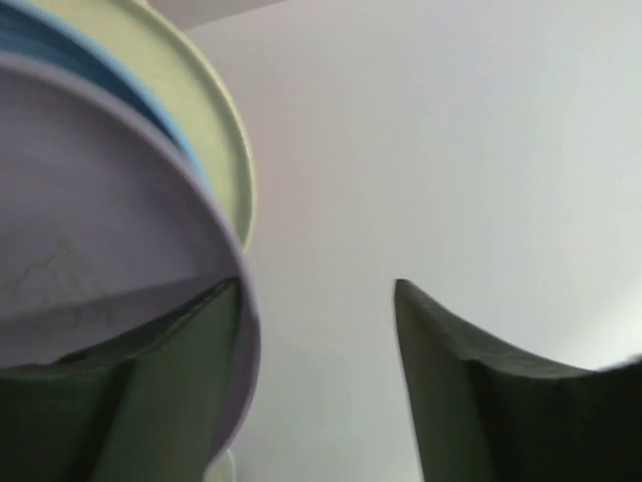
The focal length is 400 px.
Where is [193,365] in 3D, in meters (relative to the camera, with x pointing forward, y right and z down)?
(0.101, -0.035, 0.033)

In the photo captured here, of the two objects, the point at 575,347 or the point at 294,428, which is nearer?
the point at 575,347

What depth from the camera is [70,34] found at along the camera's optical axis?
0.143 m

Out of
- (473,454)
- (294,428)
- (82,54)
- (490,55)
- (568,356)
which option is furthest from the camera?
(294,428)

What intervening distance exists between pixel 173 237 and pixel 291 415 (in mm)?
489

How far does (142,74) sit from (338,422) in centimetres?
52.4

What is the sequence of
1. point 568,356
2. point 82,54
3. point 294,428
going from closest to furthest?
point 82,54
point 568,356
point 294,428

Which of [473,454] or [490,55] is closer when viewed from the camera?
[473,454]

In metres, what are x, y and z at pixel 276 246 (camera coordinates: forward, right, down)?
(0.539, -0.071, 0.011)

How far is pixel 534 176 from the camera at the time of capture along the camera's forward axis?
484 mm

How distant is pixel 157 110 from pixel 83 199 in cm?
4.4

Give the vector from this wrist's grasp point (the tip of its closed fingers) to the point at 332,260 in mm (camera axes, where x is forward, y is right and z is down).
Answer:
(383, 10, 11)

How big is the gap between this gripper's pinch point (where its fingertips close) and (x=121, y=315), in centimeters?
8.8

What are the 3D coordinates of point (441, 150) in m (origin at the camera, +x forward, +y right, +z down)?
(0.494, 0.142, -0.111)

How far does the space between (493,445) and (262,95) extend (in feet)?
1.685

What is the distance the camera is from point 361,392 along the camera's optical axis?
55.6 cm

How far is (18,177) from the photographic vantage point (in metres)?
0.140

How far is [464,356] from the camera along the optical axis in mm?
76

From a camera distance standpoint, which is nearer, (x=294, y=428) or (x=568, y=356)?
(x=568, y=356)

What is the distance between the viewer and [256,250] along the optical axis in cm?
54.3

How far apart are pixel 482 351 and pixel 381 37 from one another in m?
0.487

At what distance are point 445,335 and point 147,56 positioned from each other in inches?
7.13

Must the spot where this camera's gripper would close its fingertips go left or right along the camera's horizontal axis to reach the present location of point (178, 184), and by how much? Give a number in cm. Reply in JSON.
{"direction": "left", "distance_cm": 5.3}

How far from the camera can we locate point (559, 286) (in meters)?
0.499

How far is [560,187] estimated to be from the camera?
481 mm

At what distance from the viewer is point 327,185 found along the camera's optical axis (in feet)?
1.703

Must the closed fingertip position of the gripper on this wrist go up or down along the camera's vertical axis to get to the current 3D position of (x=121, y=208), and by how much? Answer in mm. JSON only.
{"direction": "up", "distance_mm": 30}
